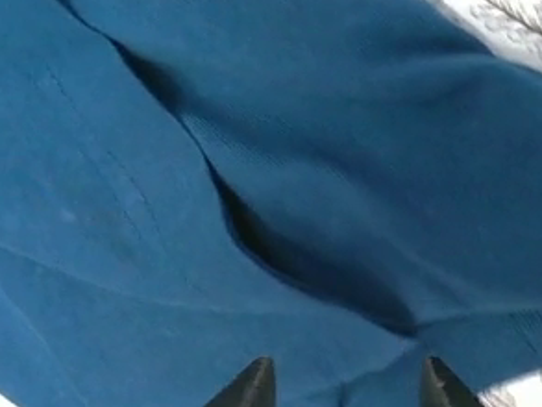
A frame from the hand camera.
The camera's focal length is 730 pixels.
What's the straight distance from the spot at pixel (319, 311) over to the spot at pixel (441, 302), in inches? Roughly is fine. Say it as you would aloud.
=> one inch
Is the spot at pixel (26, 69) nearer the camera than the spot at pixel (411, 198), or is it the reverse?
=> the spot at pixel (411, 198)
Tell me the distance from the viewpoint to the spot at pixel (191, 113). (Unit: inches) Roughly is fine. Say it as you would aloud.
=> six inches
